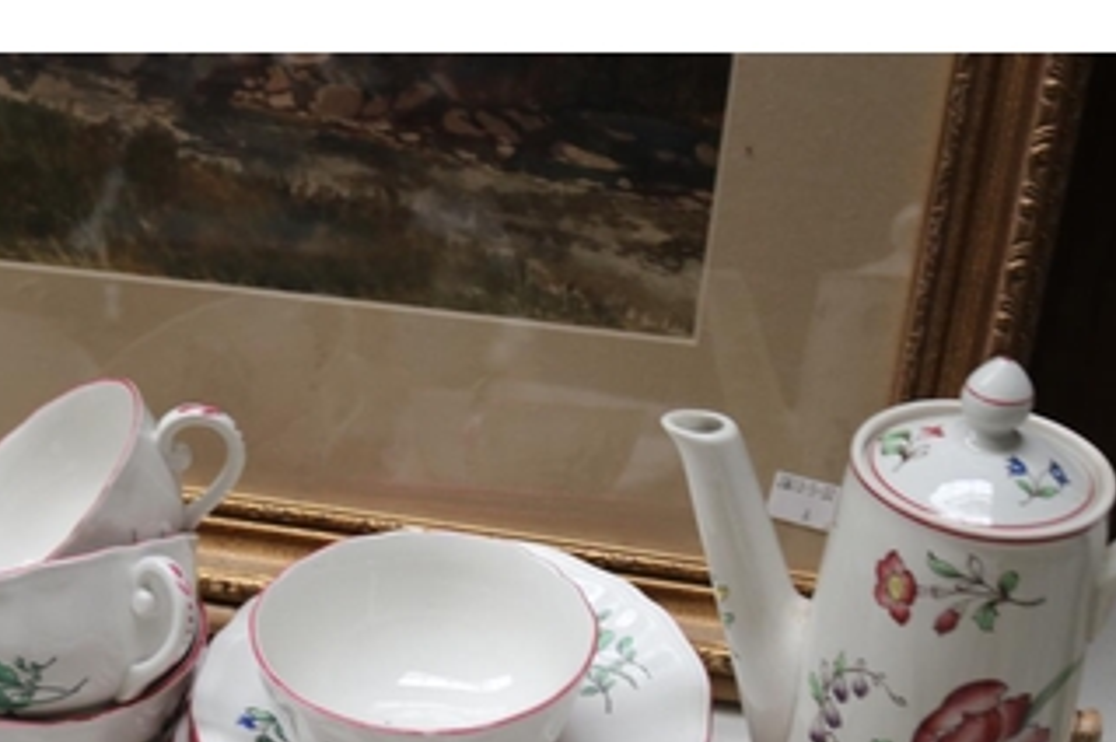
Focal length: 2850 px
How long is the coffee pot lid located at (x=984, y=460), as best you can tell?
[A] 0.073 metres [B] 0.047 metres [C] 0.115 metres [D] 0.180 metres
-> [A]
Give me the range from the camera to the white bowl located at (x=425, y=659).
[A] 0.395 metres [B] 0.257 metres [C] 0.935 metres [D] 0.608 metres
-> [C]
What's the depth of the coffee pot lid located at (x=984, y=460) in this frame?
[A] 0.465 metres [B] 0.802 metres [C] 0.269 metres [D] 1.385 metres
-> [B]
